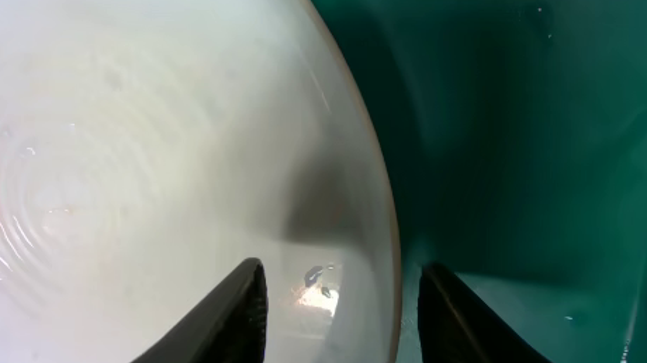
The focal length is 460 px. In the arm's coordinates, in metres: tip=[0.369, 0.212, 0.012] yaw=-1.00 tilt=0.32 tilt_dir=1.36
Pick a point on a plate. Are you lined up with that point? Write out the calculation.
Plate: pixel (106, 120)
Going straight down, the gripper lands at: (348, 264)
Offset right in the picture ≈ -0.061 m
Offset up in the picture ≈ 0.029 m
Picture right, in the arm's axes = (cos(yaw), sin(yaw)) = (cos(-1.00), sin(-1.00)) = (0.540, -0.841)
Picture up, in the arm's axes = (-sin(yaw), cos(yaw)) = (0.841, 0.540)
Move = offset right × picture right + offset up × picture up = -0.061 × (0.540, -0.841) + 0.029 × (0.841, 0.540) = (-0.009, 0.067) m
New position = tip + move = (0.369, 0.212) + (-0.009, 0.067) = (0.360, 0.279) m
Length of the move = √((-0.009)² + 0.067²) = 0.068 m
Lined up (within 0.02 m)? 0.068 ≥ 0.02, so no
